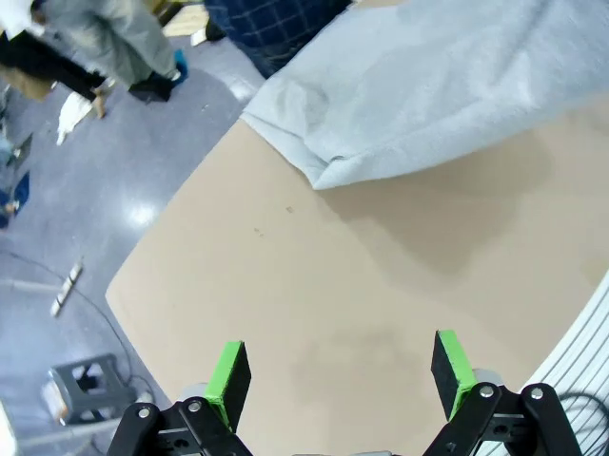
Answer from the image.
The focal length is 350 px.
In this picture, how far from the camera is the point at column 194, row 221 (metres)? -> 0.538 metres
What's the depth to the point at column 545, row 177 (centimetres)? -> 37.5 centimetres
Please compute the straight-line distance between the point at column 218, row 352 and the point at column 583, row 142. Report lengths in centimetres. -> 62.3 centimetres
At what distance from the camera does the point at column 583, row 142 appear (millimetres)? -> 360 millimetres
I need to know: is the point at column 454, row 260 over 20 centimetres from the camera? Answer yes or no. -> yes
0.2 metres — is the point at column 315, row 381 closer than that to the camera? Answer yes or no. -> no
